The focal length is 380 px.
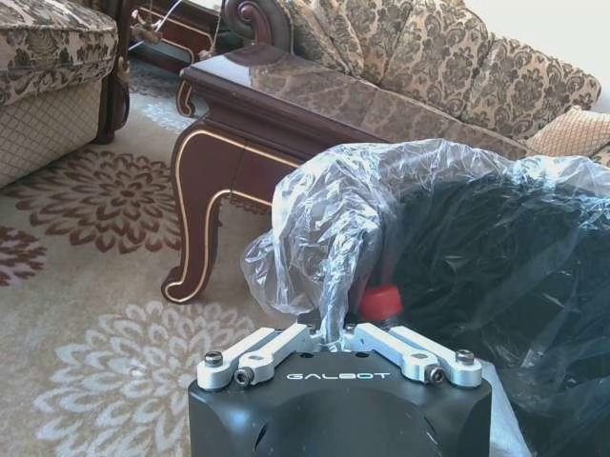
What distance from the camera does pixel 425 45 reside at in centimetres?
208.8

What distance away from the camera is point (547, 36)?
2294mm

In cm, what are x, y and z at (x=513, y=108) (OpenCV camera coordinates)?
(120.9, -73.6, 218.6)

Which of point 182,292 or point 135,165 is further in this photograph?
point 135,165

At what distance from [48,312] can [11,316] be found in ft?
0.18

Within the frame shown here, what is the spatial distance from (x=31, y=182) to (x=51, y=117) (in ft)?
0.61

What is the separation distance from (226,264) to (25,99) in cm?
58.9

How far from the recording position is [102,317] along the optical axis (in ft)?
2.43

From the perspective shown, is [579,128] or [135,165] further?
[579,128]

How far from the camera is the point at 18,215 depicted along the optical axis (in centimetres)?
88.2

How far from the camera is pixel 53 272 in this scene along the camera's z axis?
785 mm

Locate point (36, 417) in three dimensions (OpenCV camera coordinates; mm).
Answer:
(-406, 277, 557)

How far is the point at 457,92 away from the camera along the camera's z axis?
218.0 cm

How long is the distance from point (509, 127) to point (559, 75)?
1.226 feet

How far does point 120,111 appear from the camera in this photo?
1.28m

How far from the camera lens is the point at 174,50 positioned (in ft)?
7.53

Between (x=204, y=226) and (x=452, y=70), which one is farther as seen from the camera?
(x=452, y=70)

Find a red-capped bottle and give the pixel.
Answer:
[383,303]
